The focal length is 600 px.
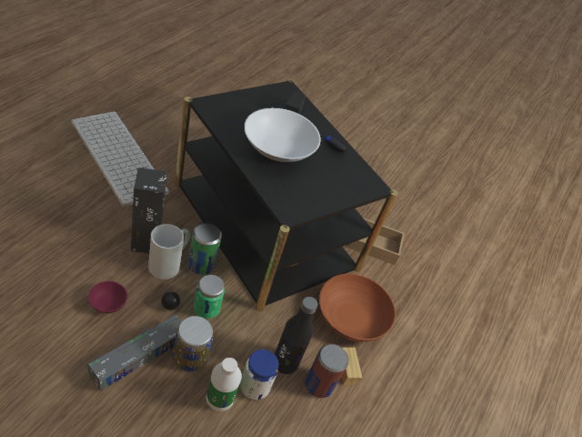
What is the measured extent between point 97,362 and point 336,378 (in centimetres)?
48.4

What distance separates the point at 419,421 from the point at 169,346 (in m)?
0.571

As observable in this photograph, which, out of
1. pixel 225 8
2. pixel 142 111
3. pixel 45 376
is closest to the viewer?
pixel 45 376

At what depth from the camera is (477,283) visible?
1651 mm

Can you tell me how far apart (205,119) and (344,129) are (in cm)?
69.5

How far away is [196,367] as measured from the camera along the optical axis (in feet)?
4.175

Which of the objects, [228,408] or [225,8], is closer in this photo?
[228,408]

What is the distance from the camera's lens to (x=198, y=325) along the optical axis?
124.1 centimetres

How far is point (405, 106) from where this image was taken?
2.171 metres

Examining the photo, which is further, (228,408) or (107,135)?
(107,135)

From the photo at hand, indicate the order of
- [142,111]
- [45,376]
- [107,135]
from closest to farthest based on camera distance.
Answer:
[45,376] → [107,135] → [142,111]

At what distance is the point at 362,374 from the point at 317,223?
0.367 metres

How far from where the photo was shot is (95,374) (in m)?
1.192

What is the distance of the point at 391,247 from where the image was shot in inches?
65.67

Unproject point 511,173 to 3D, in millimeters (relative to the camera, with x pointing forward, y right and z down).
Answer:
(2037, 746, -152)

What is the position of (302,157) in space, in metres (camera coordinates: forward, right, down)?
(1.329, 0.025, -0.133)

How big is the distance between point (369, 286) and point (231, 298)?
1.140 ft

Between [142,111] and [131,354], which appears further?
[142,111]

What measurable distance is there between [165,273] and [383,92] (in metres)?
1.170

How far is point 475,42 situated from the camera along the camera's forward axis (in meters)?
2.649

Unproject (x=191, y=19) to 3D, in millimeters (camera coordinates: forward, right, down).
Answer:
(2254, -373, -743)

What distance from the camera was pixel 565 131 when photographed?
7.551 ft

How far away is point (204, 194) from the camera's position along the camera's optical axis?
5.365ft
